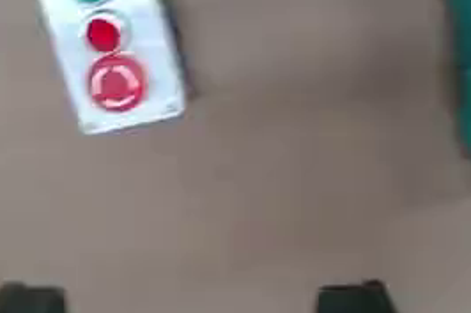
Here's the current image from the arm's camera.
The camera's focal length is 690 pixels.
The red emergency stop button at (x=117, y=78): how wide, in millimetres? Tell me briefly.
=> roughly 37 mm
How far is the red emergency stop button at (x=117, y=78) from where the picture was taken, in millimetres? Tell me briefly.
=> 442 mm from the camera.
